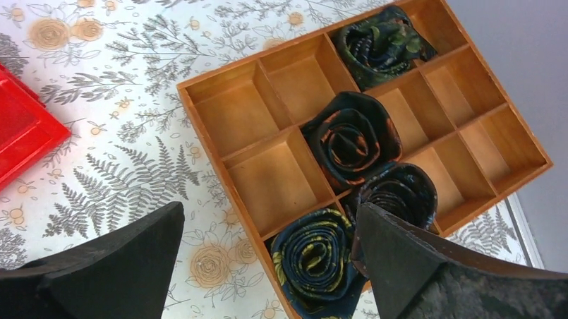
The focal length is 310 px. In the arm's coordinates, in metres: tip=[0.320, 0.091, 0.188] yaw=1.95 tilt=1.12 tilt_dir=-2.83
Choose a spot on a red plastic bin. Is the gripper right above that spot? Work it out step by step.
Red plastic bin: at (20, 135)
Spot straight below the gripper: (251, 228)
Gap right in the picture ~ -0.208 m
Gap up in the picture ~ 0.078 m
Picture right, in the arm's axes = (cos(yaw), sin(yaw)) = (cos(1.95), sin(1.95)) = (-0.370, 0.929)
Picture up, in the arm's axes = (-sin(yaw), cos(yaw)) = (-0.929, -0.370)
Move = gap right * picture right + gap up * picture up = -0.208 * (-0.370, 0.929) + 0.078 * (-0.929, -0.370) = (0.004, -0.222) m
New position = tip + move = (0.320, 0.091) + (0.004, -0.222) = (0.324, -0.131) m
Distance to move = sqrt(0.004**2 + (-0.222)**2) = 0.222 m
Lined up (within 0.02 m)? 0.222 >= 0.02, so no
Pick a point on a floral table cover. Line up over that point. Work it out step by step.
Floral table cover: at (101, 54)
Spot straight below the gripper: (251, 228)
Gap right in the picture ~ -0.171 m
Gap up in the picture ~ 0.195 m
Picture right, in the arm's axes = (cos(yaw), sin(yaw)) = (cos(1.95), sin(1.95)) = (-0.370, 0.929)
Picture up, in the arm's axes = (-sin(yaw), cos(yaw)) = (-0.929, -0.370)
Move = gap right * picture right + gap up * picture up = -0.171 * (-0.370, 0.929) + 0.195 * (-0.929, -0.370) = (-0.118, -0.231) m
New position = tip + move = (0.320, 0.091) + (-0.118, -0.231) = (0.202, -0.140) m
Distance to move = sqrt((-0.118)**2 + (-0.231)**2) = 0.259 m
Lined up to begin with (within 0.02 m)? 0.259 >= 0.02, so no
